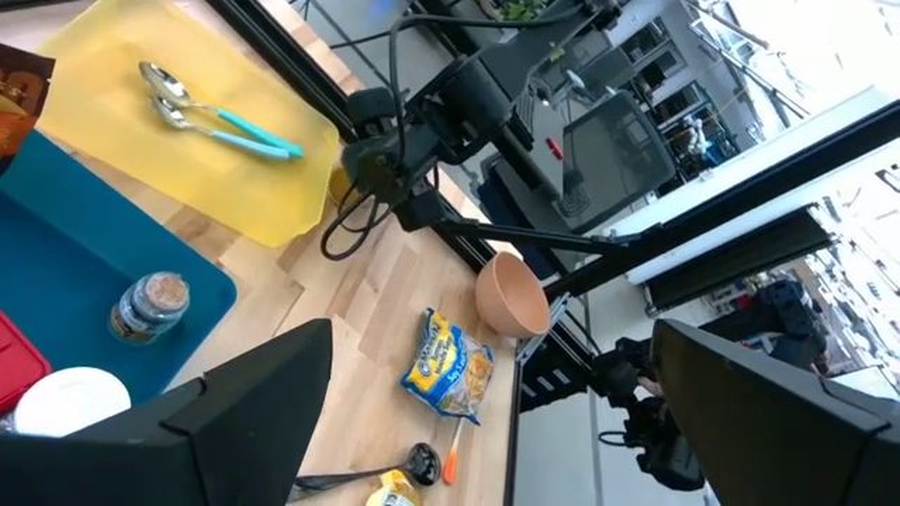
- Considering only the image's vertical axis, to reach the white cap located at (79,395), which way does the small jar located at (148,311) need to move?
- Down
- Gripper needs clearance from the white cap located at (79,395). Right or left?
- Right
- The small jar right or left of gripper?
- Left
